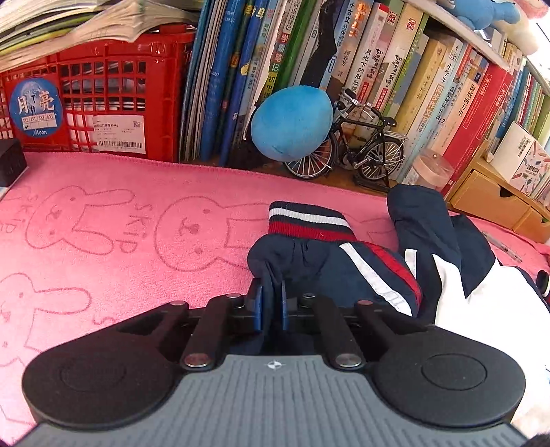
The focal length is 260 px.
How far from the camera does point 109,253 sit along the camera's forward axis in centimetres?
15.6

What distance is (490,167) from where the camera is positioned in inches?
11.58

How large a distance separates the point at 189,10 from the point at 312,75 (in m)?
0.12

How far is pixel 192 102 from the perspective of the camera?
20.5 cm

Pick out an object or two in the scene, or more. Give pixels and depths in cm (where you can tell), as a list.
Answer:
- red crate (103, 93): 17.4 cm
- pink rabbit-print towel (103, 224): 17.0 cm
- pen (502, 246)

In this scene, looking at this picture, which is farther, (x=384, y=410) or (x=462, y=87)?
(x=462, y=87)

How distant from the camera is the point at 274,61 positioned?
19.6 cm

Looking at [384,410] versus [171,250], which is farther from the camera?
[171,250]

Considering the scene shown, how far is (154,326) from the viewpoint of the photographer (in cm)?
7.5

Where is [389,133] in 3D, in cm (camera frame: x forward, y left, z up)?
(26.9, -13.7, 10.5)

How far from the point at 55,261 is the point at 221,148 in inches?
7.32

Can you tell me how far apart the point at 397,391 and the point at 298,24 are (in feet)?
0.81

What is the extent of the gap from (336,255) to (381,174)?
0.634 ft

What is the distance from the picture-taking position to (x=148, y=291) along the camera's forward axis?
0.483 ft

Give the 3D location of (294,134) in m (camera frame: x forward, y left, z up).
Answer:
(0.203, -0.017, 0.073)

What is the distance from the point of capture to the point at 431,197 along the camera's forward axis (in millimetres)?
199

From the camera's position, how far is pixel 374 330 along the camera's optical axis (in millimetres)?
72

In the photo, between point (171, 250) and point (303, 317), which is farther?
point (171, 250)
